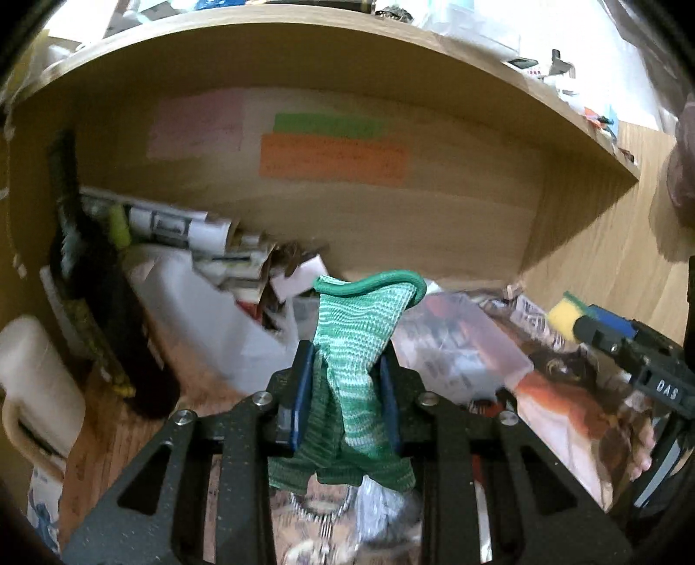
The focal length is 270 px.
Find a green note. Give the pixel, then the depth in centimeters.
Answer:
(329, 124), 31.4 centimeters

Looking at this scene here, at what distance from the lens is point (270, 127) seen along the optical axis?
300mm

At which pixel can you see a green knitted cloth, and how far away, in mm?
(352, 347), 106 mm

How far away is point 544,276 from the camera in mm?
432

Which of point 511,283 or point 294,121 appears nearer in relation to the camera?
point 294,121

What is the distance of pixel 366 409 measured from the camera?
92mm

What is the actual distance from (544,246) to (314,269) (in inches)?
17.63

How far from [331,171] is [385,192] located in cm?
8.7

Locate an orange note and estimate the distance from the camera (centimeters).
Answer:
(332,160), 34.1 centimeters

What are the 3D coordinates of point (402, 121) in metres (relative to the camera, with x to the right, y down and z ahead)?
(0.078, -0.226, 0.326)

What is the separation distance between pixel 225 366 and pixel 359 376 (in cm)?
22.2

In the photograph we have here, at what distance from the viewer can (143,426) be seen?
0.191m

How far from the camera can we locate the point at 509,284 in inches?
20.08

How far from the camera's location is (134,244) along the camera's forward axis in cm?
20.6

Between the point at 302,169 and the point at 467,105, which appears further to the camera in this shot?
the point at 302,169

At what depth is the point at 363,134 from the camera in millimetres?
329

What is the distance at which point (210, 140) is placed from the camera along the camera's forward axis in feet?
0.949

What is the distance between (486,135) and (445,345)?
346mm

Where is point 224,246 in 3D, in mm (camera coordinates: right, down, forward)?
(-122, -35, 243)

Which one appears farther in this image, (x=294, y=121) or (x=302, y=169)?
(x=302, y=169)

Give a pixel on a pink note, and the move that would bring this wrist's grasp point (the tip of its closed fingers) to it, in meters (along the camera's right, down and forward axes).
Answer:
(195, 126), offset (-0.204, -0.243, 0.142)

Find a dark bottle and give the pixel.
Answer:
[108, 330]

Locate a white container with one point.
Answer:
(34,383)
